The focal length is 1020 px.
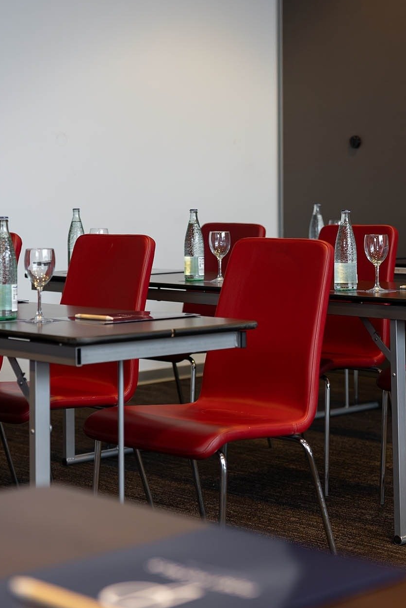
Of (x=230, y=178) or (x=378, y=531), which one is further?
(x=230, y=178)

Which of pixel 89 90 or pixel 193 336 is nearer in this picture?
pixel 193 336

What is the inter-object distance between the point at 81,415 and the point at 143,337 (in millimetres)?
3294

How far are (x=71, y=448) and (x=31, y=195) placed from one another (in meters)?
2.13

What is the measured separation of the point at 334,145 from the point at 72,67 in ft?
6.48

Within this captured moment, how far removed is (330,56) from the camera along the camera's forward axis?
23.6 feet

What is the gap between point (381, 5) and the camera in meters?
6.88

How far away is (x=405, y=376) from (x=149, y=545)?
2.50 metres

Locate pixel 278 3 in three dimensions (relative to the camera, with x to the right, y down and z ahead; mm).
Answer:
(546, -2183, 7549)

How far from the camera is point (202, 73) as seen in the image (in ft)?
23.1

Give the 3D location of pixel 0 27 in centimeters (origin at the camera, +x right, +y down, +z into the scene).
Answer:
(-116, -158, 591)

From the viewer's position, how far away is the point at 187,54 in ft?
22.8

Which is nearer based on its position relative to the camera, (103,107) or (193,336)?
(193,336)

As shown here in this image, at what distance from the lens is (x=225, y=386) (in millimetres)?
3064

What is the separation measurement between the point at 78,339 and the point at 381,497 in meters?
1.85

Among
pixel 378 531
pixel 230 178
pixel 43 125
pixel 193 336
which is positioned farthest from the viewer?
pixel 230 178

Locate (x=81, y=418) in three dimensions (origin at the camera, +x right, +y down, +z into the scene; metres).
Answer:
(-0.67, 0.63, 5.56)

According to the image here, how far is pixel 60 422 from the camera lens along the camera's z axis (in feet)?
17.6

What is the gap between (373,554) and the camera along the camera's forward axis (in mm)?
3107

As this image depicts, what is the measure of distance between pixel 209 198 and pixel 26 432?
250 centimetres

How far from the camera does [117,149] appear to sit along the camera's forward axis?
6548mm

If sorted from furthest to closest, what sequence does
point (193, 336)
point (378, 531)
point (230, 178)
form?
point (230, 178)
point (378, 531)
point (193, 336)

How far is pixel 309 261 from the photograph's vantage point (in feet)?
9.36
